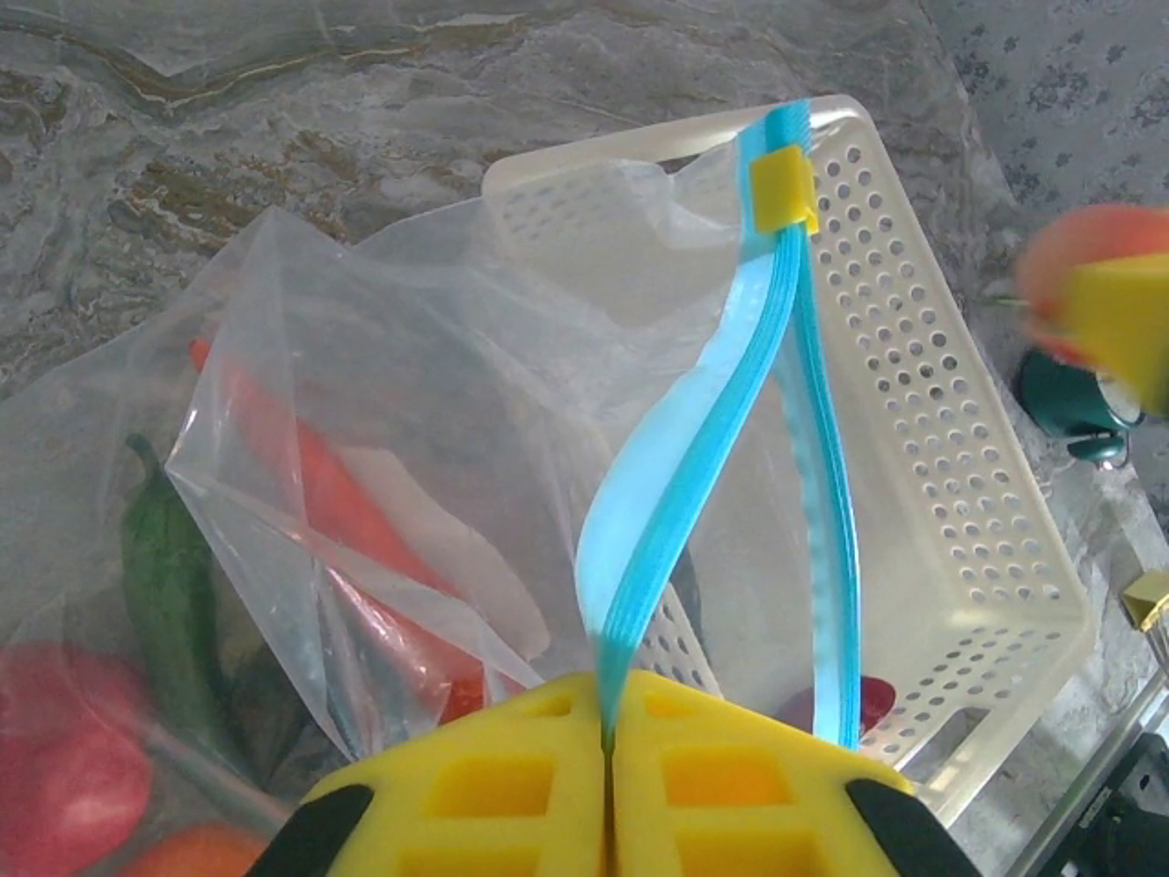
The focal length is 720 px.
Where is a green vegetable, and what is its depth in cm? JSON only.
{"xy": [168, 589], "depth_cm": 26.9}
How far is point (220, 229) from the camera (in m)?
0.305
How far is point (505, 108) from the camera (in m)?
0.387
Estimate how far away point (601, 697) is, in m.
0.080
